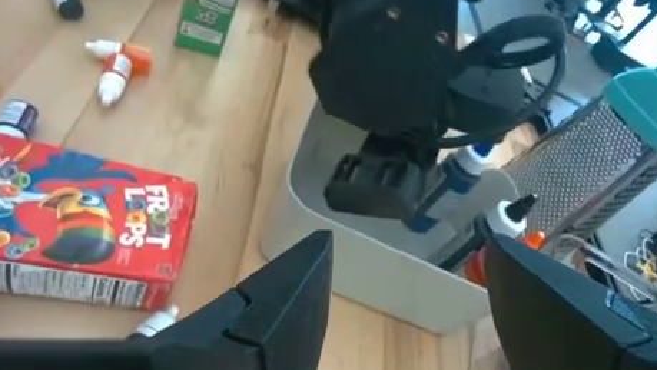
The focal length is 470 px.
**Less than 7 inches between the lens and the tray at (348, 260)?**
No.

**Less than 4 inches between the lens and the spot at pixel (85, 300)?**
No.

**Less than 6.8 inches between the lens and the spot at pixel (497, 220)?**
No.

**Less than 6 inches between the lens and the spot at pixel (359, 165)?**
No.

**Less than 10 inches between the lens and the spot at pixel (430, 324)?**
No.

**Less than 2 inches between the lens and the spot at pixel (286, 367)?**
No.

